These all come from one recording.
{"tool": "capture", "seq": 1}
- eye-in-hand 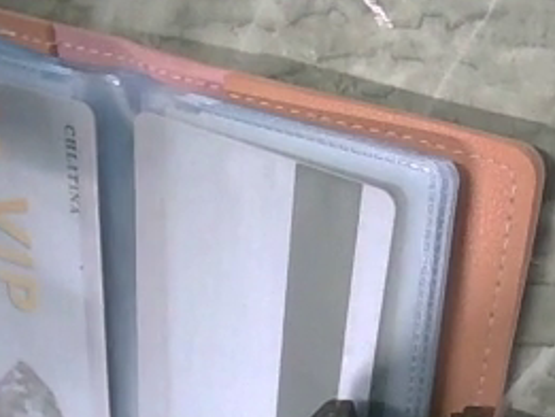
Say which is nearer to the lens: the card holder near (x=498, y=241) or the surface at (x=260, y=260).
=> The card holder near (x=498, y=241).
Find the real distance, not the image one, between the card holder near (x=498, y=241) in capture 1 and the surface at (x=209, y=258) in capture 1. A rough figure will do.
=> 55 mm.
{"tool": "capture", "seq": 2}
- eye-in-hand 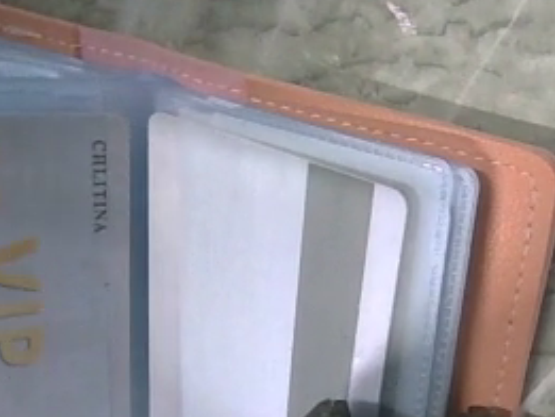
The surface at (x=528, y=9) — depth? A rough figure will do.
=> 125 mm.
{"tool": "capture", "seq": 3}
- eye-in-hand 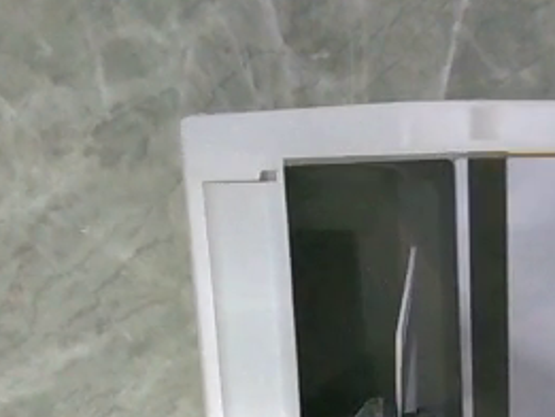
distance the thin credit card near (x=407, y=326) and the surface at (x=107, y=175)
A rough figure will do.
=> 95 mm.
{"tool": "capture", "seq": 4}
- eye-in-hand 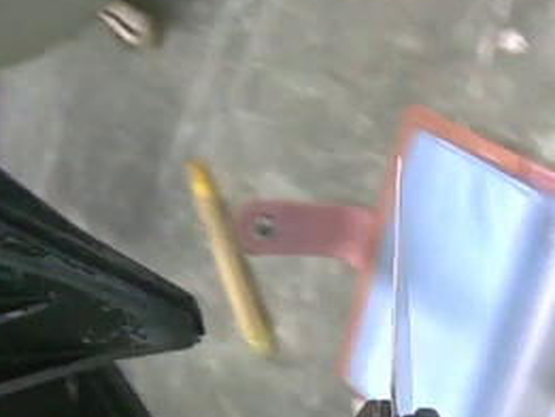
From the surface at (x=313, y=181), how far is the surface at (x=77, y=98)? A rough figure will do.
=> 267 mm.
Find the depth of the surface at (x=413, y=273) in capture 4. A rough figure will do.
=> 272 mm.
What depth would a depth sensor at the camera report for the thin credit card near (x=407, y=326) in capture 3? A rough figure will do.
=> 252 mm.
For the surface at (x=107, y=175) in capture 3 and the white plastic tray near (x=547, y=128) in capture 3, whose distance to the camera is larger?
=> The surface at (x=107, y=175) in capture 3.
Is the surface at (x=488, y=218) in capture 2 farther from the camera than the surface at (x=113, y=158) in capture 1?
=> No.
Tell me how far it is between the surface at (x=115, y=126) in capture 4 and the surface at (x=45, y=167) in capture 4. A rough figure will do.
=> 127 mm.
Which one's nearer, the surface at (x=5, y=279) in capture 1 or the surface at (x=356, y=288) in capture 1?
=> The surface at (x=356, y=288) in capture 1.
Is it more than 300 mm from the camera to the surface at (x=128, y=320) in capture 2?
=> No.
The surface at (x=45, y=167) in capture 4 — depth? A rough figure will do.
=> 616 mm.
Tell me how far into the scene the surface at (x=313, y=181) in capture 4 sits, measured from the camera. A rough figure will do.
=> 336 mm.
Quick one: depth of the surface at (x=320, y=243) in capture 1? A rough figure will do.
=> 143 mm.
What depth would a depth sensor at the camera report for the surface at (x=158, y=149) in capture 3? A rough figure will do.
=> 238 mm.
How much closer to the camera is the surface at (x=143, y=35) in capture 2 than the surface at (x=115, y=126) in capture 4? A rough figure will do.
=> 336 mm.
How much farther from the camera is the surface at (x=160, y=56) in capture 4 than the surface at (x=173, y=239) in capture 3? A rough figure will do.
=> 216 mm.
